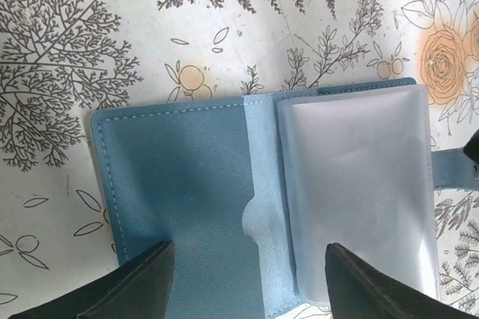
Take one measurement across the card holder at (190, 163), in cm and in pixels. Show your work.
Real span ≈ 10.4 cm
Edge pixels: (251, 95), (276, 315)
Apparent span = √((276 - 251)² + (315 - 95)²) = 221 px
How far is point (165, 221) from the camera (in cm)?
15.1
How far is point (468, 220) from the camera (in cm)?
24.7
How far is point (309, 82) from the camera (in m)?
0.17
